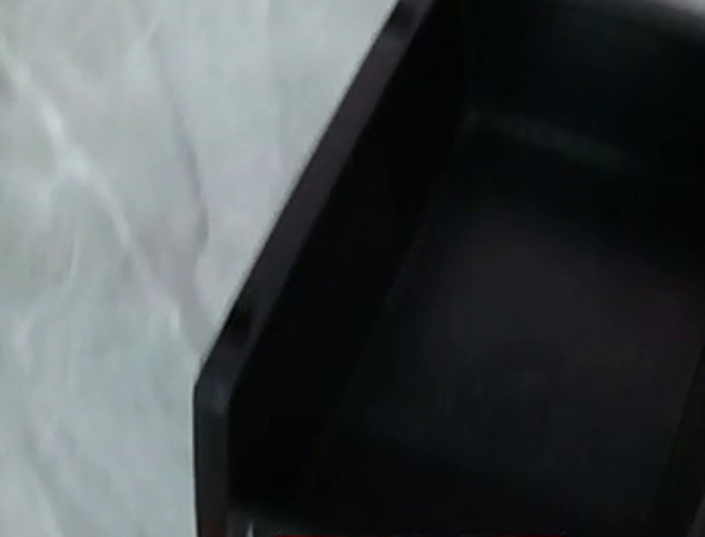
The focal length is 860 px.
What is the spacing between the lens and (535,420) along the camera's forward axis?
245mm

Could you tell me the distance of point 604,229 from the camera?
26.5 centimetres

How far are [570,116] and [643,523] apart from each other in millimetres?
127

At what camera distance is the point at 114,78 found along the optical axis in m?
0.330

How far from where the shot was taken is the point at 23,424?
0.909ft

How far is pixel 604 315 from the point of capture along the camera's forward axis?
254mm

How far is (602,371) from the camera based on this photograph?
247mm

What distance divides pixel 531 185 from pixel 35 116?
0.655ft

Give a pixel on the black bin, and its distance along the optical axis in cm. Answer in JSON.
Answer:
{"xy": [537, 264], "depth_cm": 26.4}

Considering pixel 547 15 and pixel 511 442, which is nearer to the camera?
pixel 547 15

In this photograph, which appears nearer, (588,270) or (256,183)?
(588,270)

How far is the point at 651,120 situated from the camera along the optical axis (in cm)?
24.4

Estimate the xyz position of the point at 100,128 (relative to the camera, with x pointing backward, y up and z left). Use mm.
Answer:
(-321, 56, 98)

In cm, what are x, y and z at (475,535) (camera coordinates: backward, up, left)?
(-23.5, -7.6, -3.5)

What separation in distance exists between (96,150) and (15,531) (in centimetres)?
14.3

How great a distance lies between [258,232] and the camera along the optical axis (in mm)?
289

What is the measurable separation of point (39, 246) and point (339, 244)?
144 millimetres

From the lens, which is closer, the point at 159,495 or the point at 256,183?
the point at 159,495
